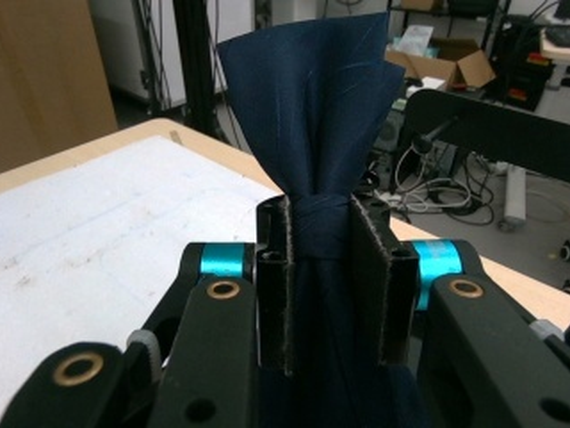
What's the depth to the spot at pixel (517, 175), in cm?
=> 174.3cm.
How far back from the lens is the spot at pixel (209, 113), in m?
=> 1.418m.
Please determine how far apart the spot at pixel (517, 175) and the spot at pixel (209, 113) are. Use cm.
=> 137.5cm.
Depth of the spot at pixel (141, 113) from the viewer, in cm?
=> 225.1cm.
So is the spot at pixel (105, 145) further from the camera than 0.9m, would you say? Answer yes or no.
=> No.
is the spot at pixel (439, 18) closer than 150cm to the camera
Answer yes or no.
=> No.
